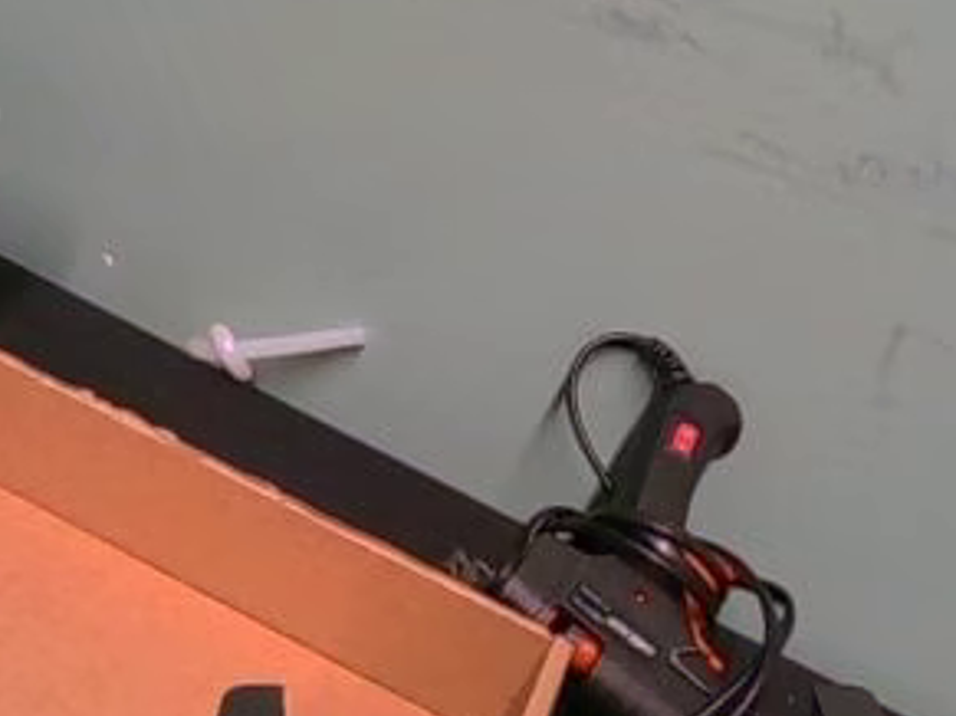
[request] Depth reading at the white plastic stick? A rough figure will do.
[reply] approx. 45 cm
